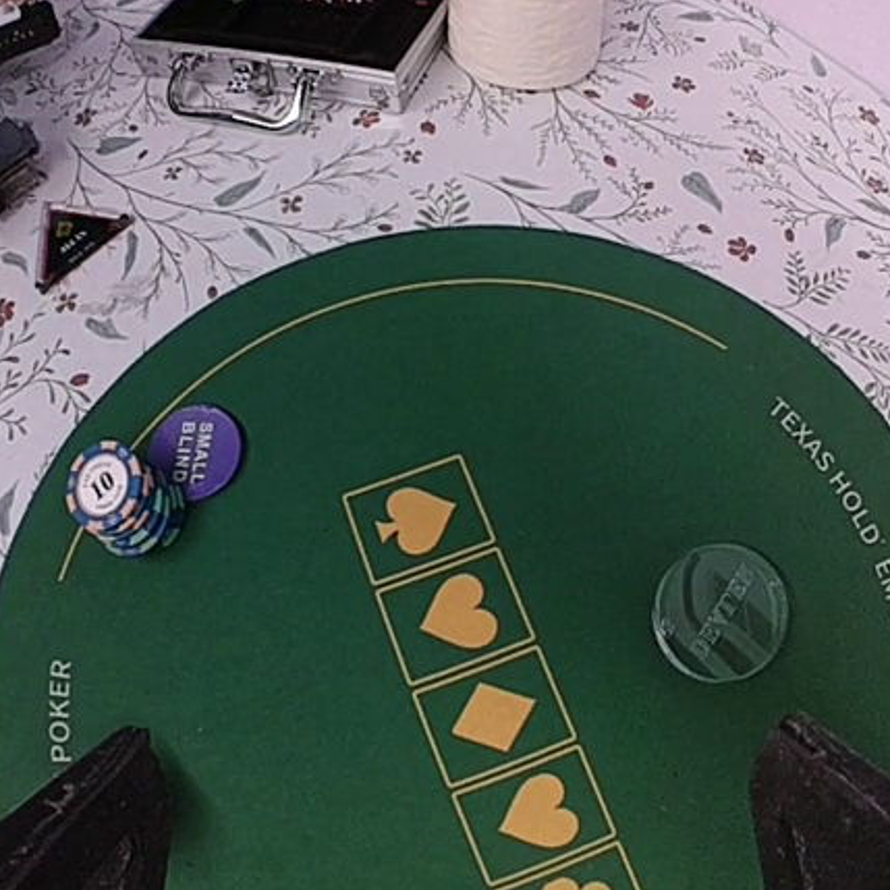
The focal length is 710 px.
The purple small-blind disc at x=196, y=449 sits on which side of the fingers, left or right?
=> left
The cream mug at x=511, y=40 sits on which side of the fingers, left or right?
=> right
wrist camera vertical offset from the gripper axis to the cream mug at x=511, y=40
=> up by 124mm
